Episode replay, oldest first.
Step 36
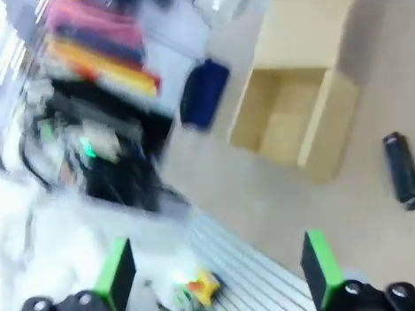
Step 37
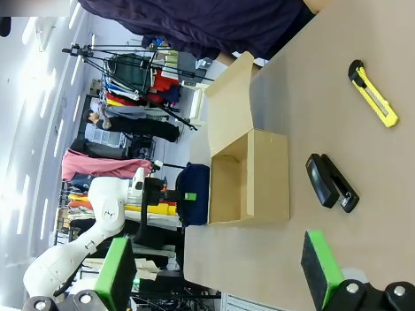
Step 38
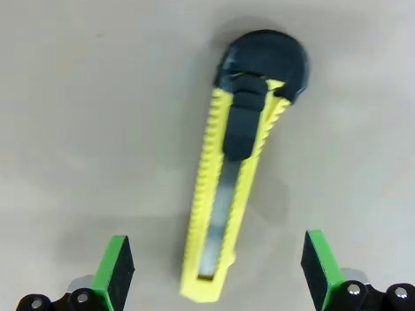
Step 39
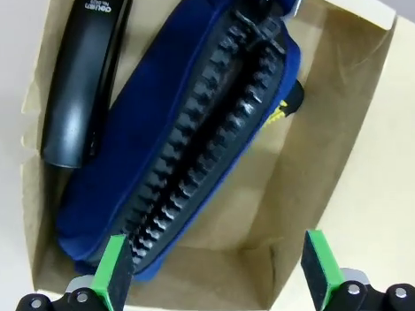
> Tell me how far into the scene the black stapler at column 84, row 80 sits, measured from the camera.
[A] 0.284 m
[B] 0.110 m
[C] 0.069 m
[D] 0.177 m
D
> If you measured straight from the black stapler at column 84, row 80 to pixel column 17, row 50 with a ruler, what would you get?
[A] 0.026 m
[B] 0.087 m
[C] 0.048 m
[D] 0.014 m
B
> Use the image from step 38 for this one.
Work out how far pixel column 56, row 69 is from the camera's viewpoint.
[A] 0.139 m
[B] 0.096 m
A
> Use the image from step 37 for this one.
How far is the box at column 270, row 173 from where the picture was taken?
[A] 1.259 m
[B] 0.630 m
B
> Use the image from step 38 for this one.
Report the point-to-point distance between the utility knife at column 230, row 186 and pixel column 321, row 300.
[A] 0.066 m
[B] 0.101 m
A
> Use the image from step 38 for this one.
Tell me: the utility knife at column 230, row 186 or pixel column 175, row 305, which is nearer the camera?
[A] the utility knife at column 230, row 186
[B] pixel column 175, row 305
A
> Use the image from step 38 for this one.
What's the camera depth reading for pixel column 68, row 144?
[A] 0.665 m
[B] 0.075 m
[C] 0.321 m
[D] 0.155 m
D
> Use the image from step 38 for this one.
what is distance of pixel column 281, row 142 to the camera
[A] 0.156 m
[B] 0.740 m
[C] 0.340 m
A
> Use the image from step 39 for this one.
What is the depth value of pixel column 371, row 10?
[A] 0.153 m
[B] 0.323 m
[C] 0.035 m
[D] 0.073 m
A
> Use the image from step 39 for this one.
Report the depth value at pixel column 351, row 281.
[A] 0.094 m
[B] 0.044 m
A
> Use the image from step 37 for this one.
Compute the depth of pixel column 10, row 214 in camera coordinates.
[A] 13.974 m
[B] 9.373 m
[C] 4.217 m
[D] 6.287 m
C
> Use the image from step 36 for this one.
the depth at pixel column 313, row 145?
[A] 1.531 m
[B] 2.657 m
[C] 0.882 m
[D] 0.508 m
D
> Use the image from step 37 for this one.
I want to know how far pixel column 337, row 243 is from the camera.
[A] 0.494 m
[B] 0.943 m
A
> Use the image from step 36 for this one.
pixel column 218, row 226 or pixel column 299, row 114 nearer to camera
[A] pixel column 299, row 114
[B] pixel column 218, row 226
A
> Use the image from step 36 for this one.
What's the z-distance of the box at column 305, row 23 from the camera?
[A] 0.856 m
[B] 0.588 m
B
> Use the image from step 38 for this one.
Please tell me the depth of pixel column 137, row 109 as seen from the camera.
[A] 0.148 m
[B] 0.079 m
A
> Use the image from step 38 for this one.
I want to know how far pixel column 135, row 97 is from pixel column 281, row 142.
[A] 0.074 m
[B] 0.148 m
A
